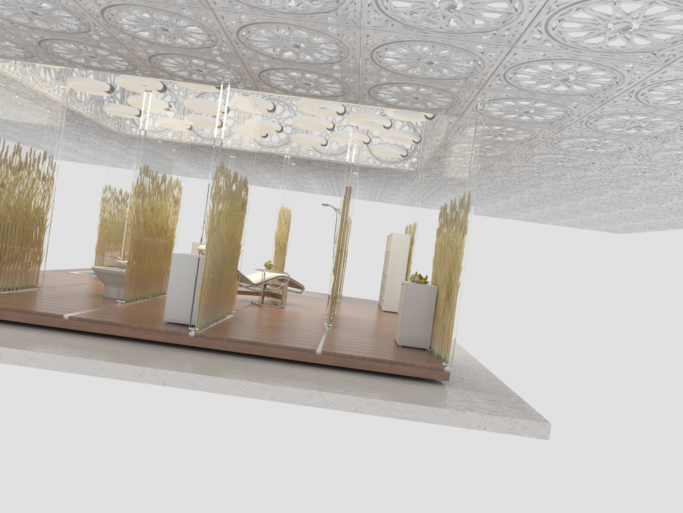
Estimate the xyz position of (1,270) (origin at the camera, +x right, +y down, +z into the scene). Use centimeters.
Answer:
(-383, 15, 666)

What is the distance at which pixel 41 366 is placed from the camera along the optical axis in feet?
15.8

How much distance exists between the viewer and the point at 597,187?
10901 millimetres

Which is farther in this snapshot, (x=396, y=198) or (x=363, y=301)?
(x=396, y=198)

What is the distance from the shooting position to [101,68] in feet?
23.5

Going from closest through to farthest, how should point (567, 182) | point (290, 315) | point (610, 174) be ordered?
point (290, 315), point (610, 174), point (567, 182)

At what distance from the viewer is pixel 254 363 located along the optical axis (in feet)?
18.0

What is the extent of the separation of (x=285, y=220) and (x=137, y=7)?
21.5 feet

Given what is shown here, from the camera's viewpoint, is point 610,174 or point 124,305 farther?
point 610,174

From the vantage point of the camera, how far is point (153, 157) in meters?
7.46

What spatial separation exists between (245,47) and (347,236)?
259 inches

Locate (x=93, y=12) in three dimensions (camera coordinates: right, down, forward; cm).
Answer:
(-221, -218, 528)

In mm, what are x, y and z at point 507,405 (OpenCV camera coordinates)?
(1451, 1299, 5177)

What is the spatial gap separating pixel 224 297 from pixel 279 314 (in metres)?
1.50

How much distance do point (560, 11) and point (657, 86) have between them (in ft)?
5.90

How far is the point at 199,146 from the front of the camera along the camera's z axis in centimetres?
1243

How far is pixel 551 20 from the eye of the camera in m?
4.20

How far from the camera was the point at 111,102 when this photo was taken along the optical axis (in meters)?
11.6

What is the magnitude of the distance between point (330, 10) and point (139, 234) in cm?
401

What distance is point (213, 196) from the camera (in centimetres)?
579

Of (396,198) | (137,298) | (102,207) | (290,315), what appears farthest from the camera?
(396,198)

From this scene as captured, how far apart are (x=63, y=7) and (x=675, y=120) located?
6.08 meters

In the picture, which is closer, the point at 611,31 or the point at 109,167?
the point at 611,31
